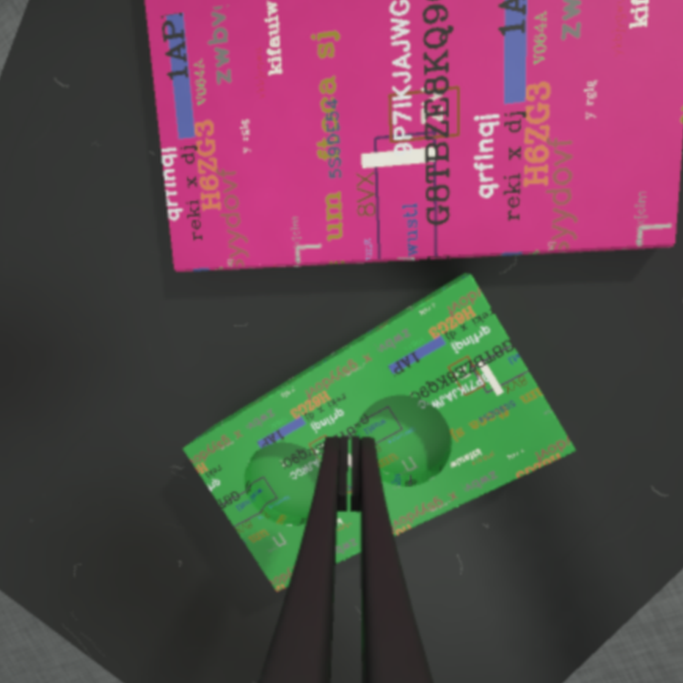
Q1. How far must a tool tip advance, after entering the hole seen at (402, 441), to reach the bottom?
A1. around 0.4 inches

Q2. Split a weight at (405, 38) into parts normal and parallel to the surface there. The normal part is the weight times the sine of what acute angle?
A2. around 90 degrees

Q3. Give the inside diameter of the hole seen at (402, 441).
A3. around 1.4 inches

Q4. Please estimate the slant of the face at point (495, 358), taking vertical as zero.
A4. around 90 degrees

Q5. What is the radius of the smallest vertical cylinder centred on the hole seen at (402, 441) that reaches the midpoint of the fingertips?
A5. around 0.8 inches

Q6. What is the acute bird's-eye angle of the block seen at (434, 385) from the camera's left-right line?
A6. around 33 degrees

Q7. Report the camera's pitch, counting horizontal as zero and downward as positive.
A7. around 76 degrees

